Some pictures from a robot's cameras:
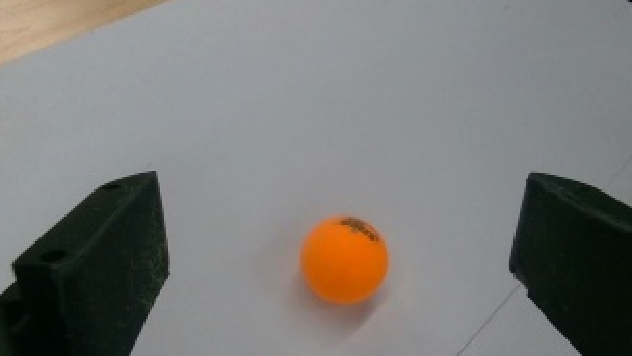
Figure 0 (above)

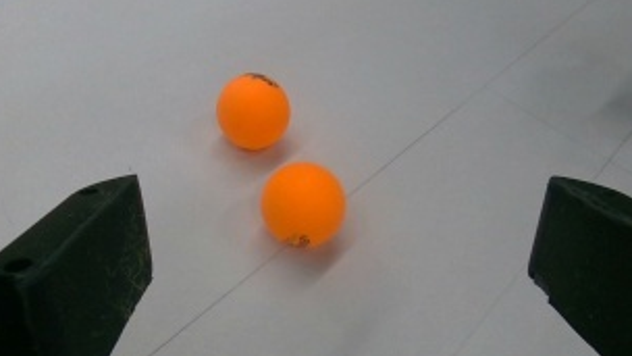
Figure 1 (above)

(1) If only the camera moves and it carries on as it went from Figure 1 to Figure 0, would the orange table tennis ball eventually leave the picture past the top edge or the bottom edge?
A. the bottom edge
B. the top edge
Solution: A
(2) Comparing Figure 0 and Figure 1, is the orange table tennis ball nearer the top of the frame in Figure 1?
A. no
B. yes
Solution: B
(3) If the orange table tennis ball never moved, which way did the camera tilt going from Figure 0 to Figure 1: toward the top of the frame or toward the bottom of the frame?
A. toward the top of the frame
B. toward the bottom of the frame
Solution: B
